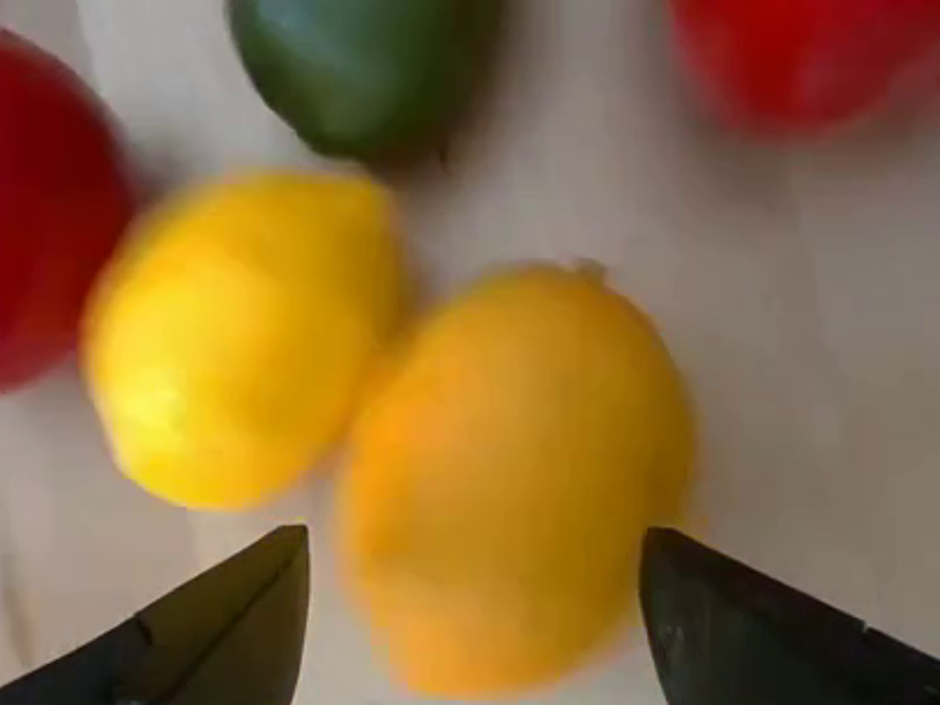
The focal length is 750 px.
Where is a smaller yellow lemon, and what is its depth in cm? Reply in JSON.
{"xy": [247, 302], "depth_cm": 11.8}
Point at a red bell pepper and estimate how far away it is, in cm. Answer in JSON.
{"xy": [800, 65], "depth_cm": 10.9}
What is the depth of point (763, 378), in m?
0.154
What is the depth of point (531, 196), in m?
0.161
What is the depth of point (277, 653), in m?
0.085
